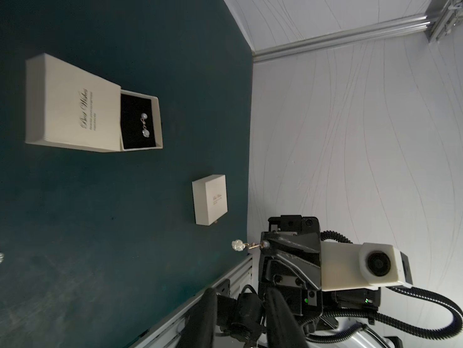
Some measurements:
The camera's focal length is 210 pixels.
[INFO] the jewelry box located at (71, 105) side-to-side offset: Left 0.18 meters
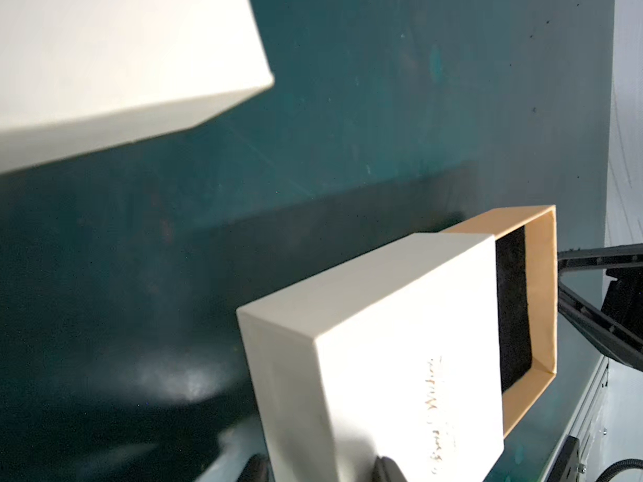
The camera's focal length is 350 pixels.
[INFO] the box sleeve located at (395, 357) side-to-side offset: Right 0.02 meters
